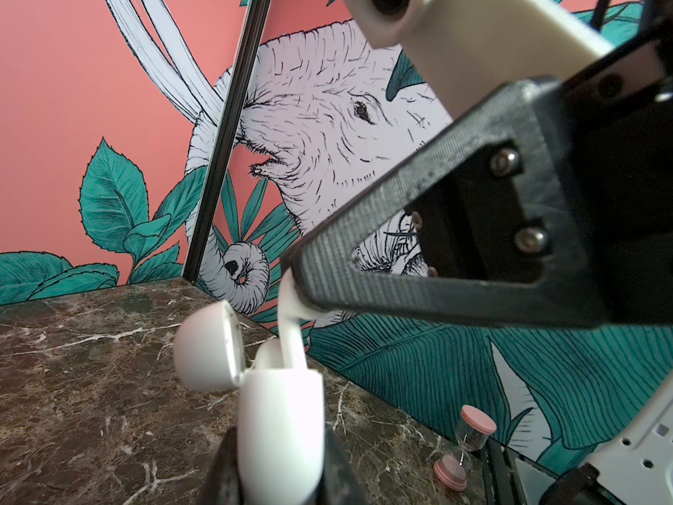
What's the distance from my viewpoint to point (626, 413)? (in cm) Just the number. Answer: 60.7
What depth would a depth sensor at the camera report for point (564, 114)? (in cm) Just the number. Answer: 10.1
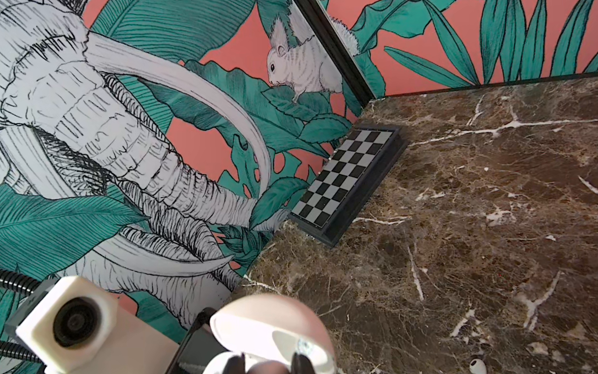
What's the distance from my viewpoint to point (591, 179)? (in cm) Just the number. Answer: 42.6
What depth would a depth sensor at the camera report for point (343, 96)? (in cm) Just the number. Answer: 87.5
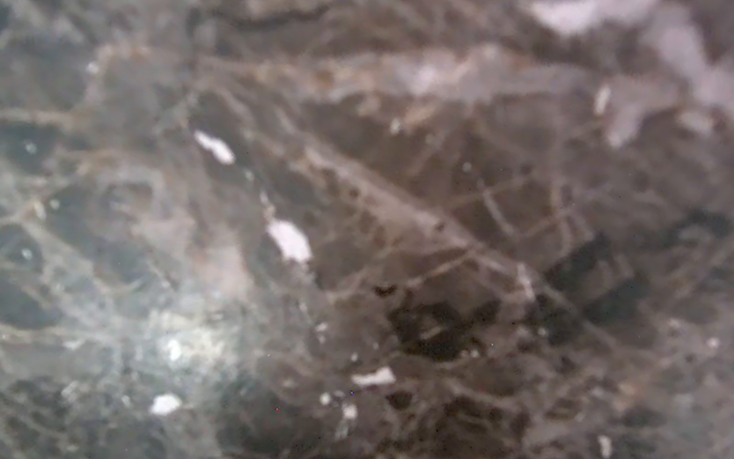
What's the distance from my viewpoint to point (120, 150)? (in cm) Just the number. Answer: 7.0
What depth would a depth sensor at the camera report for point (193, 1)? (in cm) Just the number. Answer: 6.5
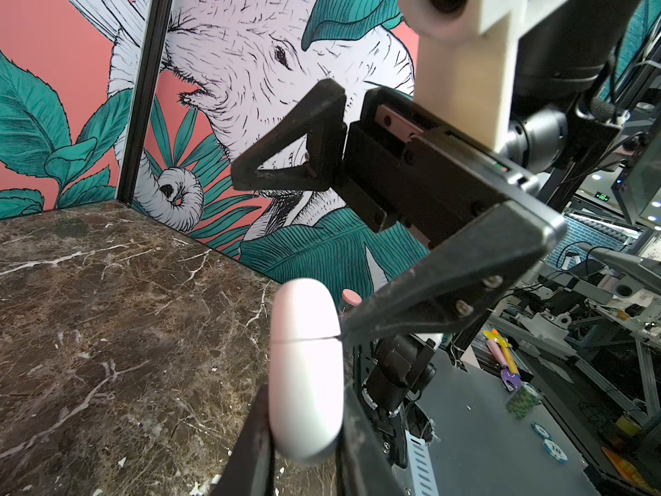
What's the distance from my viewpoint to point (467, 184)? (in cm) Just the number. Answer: 12.2
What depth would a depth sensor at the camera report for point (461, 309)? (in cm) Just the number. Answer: 13.2
